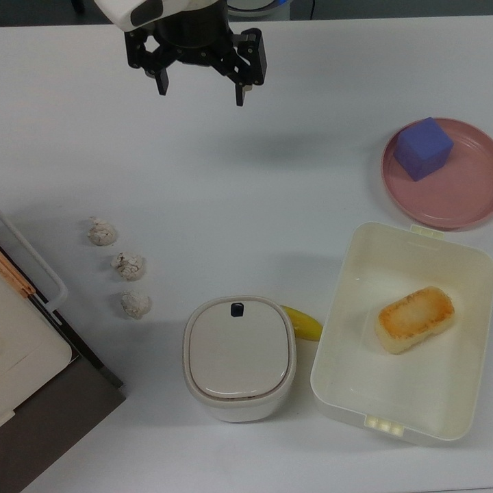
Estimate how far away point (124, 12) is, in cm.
53.0
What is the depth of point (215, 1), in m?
0.585
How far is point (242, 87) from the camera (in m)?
0.704
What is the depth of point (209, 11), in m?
0.584
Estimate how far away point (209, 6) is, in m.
0.582
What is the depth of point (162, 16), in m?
0.587
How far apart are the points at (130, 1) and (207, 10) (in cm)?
8.1
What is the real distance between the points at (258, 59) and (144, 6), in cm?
15.8
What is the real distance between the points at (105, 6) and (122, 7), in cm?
1.8
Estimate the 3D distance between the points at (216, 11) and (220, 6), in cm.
0.8
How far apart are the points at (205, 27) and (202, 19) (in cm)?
1.2
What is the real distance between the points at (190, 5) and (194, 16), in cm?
2.0
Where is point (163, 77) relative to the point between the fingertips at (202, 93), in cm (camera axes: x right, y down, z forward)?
-4.3, -1.5, -1.6
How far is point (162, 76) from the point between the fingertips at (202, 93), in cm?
5.1
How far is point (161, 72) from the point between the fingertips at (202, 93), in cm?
5.5
